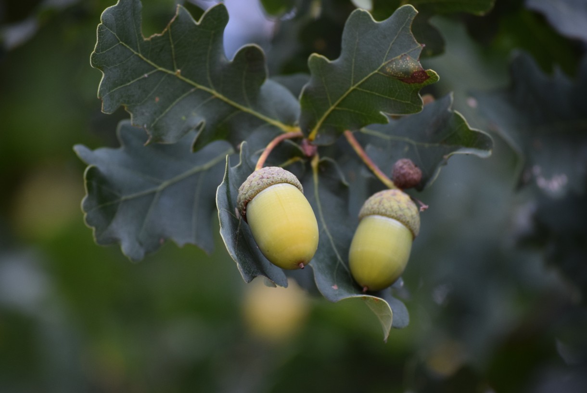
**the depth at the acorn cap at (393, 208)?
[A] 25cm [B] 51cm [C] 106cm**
[A] 25cm

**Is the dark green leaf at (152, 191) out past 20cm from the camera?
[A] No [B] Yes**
[B] Yes

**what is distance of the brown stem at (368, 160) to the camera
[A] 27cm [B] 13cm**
[A] 27cm

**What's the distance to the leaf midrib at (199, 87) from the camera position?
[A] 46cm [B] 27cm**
[B] 27cm

